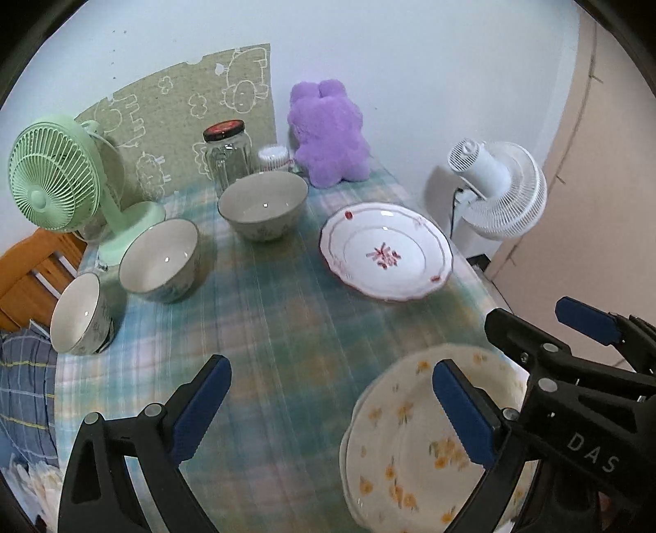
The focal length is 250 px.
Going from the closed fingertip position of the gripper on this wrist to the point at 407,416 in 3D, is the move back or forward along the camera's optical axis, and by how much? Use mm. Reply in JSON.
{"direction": "forward", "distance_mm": 69}

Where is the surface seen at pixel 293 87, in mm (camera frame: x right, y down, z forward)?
(-71, -377, 363)

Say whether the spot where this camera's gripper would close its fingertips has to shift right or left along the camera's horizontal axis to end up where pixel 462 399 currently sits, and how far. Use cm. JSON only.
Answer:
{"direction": "right", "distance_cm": 5.0}

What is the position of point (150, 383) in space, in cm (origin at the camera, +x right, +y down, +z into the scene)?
(-21.6, 11.6, 22.8)

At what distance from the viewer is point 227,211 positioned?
12.25 inches

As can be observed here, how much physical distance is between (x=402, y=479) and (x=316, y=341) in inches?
6.71

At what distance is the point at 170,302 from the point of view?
295mm

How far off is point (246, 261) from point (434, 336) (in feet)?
0.864

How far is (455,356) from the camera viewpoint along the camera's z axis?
0.214 metres

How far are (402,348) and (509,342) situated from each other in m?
0.176

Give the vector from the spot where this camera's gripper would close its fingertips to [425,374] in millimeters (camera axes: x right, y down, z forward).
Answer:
(86, 46, 77)

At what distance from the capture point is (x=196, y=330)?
27.3 cm

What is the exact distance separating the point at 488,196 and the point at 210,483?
0.754 meters

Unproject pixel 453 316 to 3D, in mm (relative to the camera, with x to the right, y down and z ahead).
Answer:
(154, 38, 287)

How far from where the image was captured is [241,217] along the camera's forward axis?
1.107 ft

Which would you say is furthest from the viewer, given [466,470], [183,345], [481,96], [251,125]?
[481,96]

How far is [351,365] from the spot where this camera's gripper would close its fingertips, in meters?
0.135

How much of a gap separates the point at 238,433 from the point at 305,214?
32.6cm

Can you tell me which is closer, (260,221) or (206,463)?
(206,463)

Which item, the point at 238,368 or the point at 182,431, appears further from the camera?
the point at 238,368

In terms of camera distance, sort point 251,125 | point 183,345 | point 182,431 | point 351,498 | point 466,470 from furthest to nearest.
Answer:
1. point 251,125
2. point 183,345
3. point 466,470
4. point 351,498
5. point 182,431

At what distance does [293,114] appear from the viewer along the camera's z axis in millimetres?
373

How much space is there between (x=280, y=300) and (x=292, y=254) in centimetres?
7.4

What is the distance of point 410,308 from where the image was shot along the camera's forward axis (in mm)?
294

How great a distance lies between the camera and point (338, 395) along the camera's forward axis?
236mm

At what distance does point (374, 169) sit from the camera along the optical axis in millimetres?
487

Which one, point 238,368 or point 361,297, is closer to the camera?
point 238,368
